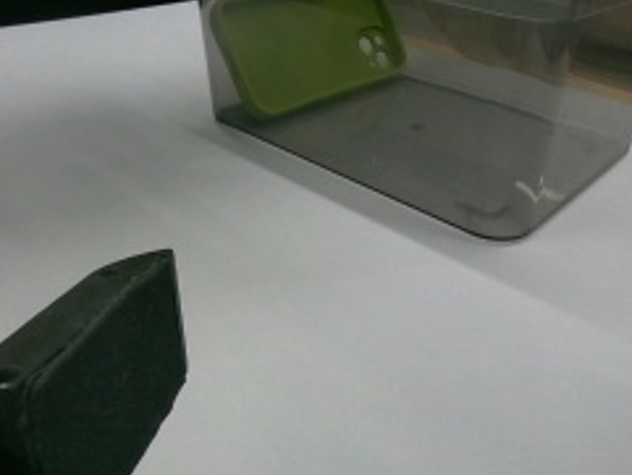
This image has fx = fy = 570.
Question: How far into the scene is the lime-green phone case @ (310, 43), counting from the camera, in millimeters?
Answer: ~279 millimeters

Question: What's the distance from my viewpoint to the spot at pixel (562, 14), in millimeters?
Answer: ~342 millimeters

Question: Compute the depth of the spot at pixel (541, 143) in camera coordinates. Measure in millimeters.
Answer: ~227 millimeters

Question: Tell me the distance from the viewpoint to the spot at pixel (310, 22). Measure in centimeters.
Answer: ~27.3 centimeters

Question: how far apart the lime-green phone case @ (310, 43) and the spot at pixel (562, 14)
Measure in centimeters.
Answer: ~17.6 centimeters

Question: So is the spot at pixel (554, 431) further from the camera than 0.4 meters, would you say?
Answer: No

